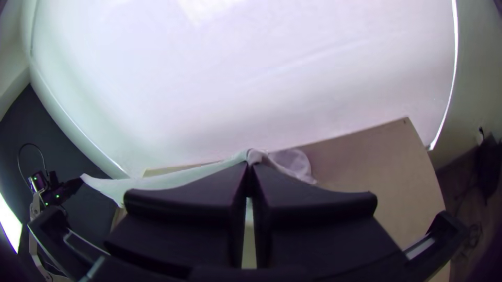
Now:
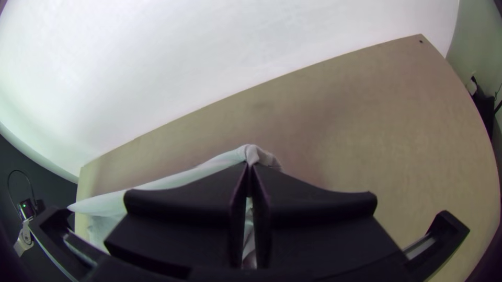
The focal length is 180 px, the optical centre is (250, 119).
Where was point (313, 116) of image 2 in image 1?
[334, 163]
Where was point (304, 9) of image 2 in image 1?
[338, 108]
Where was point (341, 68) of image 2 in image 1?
[352, 140]
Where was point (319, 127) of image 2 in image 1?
[336, 168]
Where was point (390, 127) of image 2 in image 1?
[367, 170]
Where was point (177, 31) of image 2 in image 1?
[275, 111]
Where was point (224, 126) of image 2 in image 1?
[291, 163]
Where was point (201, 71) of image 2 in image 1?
[281, 132]
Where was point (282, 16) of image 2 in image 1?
[327, 111]
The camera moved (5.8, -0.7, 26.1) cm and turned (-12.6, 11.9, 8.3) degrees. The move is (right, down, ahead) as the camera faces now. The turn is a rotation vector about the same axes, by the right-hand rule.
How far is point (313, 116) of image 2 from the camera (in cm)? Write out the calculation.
Match in image 1: (334, 163)
Lens distortion: too large to triangulate
Depth ≈ 20.0 cm
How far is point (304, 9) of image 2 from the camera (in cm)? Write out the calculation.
Match in image 1: (338, 108)
Lens distortion: too large to triangulate
Depth ≈ 20.5 cm
